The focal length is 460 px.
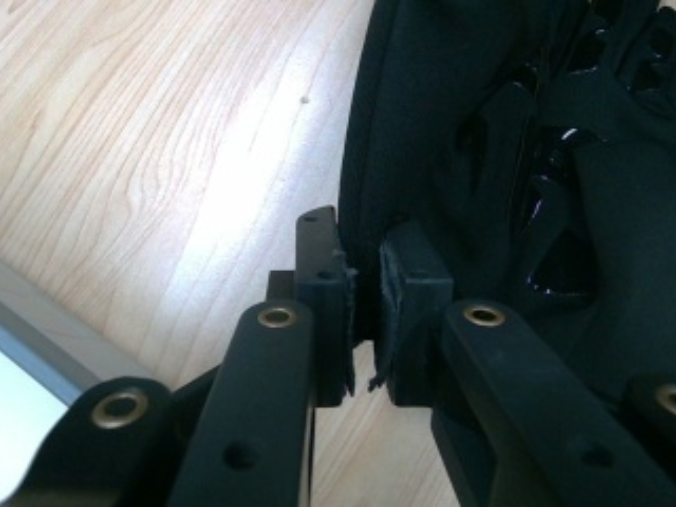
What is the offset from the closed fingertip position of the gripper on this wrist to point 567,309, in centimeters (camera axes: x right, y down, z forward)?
(7.5, 1.8, 5.2)

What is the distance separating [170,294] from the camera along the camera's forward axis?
0.196 metres

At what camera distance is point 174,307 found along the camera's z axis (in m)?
0.194

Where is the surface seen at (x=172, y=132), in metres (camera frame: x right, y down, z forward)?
(-0.080, -0.059, 0.219)

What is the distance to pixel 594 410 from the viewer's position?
2.24 inches

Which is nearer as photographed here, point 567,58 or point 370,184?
point 370,184

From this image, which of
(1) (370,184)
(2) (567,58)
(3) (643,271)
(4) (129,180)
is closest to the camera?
(1) (370,184)

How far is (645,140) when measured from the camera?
0.178 meters

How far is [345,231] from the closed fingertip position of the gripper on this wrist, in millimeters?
13

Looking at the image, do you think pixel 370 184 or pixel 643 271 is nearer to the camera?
pixel 370 184

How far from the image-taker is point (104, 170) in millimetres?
217

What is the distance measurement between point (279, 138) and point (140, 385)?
0.544ft

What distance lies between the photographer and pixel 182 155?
215 mm

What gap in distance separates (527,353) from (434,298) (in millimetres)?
20

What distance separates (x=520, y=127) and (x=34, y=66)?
246mm

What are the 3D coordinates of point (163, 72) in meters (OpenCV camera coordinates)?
(-0.089, -0.092, 0.229)

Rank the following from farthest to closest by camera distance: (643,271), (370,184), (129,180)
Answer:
(129,180), (643,271), (370,184)

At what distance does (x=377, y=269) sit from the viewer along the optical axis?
0.332ft

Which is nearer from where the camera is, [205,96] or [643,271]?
[643,271]

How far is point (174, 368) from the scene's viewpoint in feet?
0.614

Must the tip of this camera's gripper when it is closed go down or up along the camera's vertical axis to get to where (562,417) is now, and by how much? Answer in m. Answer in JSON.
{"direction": "down", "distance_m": 0.018}

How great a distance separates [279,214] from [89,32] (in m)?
0.154

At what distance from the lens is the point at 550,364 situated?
0.065 meters

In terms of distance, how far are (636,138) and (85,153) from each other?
243mm

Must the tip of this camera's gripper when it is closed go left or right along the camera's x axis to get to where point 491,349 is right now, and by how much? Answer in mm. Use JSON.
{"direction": "right", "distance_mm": 17}

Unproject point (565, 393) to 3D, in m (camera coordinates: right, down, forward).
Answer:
(0.029, 0.018, 0.060)

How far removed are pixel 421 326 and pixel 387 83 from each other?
0.052 m
